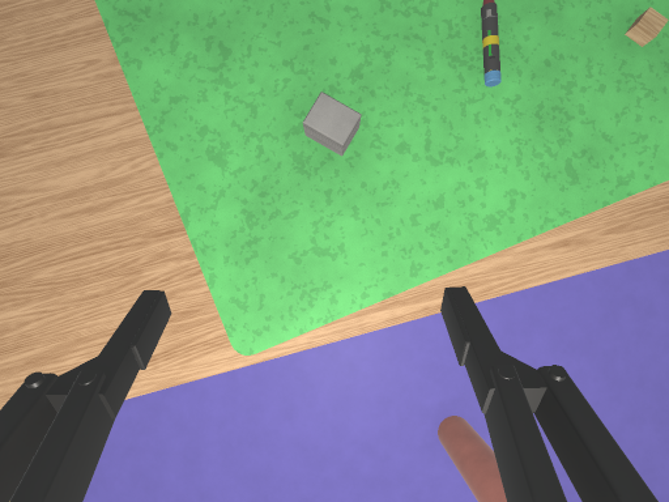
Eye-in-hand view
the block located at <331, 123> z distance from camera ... 0.352 metres
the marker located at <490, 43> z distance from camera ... 0.378 metres
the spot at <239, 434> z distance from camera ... 1.045 metres
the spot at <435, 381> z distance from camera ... 1.053 metres
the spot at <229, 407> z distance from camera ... 1.049 metres
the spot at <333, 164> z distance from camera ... 0.386 metres
